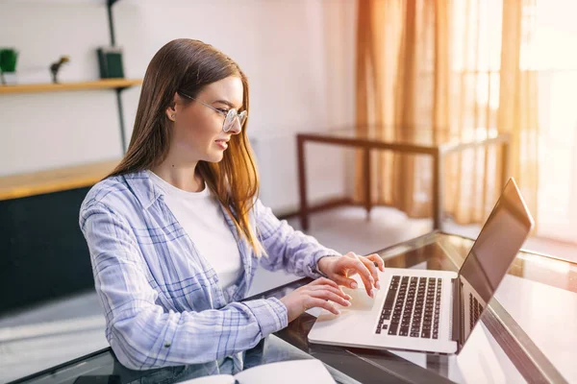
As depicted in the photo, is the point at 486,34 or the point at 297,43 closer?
the point at 486,34

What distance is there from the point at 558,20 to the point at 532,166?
2.59ft

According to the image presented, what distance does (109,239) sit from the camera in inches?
36.7

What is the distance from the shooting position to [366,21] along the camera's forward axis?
11.8 feet

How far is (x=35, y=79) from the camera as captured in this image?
266cm

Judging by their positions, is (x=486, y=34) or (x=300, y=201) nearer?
(x=486, y=34)

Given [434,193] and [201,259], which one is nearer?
[201,259]

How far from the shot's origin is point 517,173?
10.2 feet

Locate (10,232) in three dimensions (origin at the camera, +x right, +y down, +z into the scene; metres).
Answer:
(-1.21, 0.18, 2.33)

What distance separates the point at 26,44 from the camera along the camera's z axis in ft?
8.56

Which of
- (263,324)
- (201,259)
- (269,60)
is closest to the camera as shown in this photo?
(263,324)

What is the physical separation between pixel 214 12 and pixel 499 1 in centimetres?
161

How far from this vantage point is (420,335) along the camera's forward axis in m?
0.89

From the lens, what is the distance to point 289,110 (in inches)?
145

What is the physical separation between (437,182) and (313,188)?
1.35 metres

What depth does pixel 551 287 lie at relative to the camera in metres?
1.17

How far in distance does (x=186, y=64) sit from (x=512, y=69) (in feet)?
7.88

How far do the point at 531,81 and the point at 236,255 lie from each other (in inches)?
92.2

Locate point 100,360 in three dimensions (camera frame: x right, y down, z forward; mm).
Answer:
(-325, 291, 923)

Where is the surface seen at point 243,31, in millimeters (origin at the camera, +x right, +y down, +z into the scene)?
(-279, -1006, 3340)

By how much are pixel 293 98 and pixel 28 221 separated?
76.7 inches

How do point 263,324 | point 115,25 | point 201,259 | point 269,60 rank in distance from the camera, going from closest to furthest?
point 263,324
point 201,259
point 115,25
point 269,60

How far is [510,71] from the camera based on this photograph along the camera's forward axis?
9.72ft
